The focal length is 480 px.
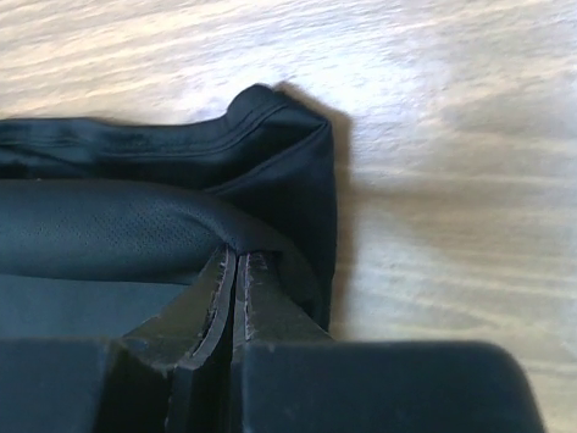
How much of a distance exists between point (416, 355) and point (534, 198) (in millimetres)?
142

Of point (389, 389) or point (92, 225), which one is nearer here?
point (389, 389)

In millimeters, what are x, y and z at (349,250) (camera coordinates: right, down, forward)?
(23, 13, 187)

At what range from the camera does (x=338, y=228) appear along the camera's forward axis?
7.34 inches

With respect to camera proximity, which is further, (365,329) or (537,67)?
(365,329)

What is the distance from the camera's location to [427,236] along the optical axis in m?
0.17

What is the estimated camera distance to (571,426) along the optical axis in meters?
0.17

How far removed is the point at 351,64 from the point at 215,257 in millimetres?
86

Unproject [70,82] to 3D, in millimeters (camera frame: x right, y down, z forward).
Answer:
(-105, -64, 221)

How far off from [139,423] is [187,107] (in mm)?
173

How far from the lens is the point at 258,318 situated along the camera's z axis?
8.8 centimetres

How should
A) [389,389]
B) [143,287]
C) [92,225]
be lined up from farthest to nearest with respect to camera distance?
[143,287] → [92,225] → [389,389]

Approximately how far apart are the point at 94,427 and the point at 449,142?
0.499 ft

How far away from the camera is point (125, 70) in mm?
207

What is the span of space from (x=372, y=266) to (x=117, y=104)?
13.3 centimetres

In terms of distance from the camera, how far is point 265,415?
3.1cm

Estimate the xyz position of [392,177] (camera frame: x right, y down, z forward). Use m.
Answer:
(0.036, -0.014, 0.173)

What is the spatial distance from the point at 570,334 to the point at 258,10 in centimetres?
15.5

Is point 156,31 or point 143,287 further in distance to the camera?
point 143,287

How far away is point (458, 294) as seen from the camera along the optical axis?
6.90 inches

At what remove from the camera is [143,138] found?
0.21 m

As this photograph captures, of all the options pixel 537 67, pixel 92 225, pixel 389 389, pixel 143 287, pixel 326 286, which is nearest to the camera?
pixel 389 389

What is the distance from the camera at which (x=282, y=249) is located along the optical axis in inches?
5.81
